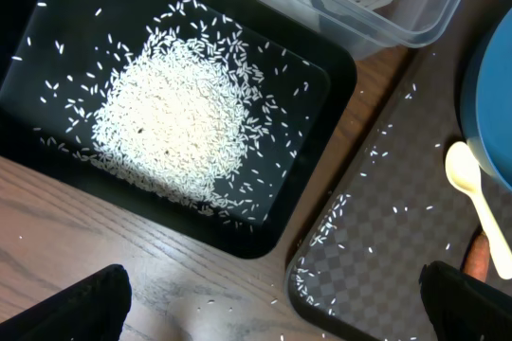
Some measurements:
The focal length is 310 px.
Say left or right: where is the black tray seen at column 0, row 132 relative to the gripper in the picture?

left

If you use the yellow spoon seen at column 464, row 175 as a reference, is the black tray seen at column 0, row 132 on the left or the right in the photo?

left

